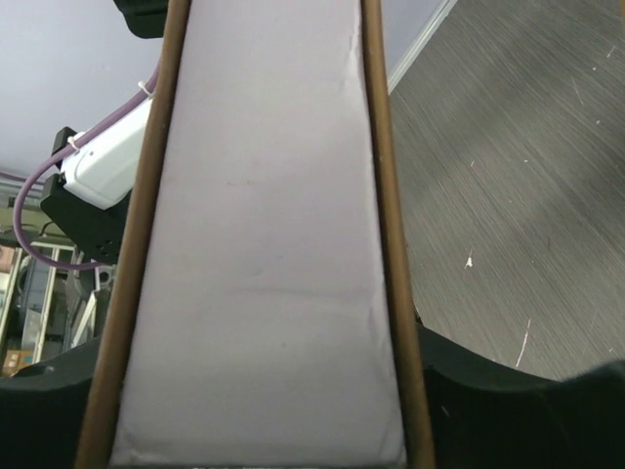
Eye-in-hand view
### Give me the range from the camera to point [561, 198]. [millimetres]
About 433 millimetres.

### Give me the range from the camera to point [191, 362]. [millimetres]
About 69 millimetres.

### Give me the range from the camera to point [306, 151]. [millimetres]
About 86 millimetres.

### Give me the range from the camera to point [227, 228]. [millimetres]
About 78 millimetres.

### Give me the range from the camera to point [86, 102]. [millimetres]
About 653 millimetres.

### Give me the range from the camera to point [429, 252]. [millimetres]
About 565 millimetres.

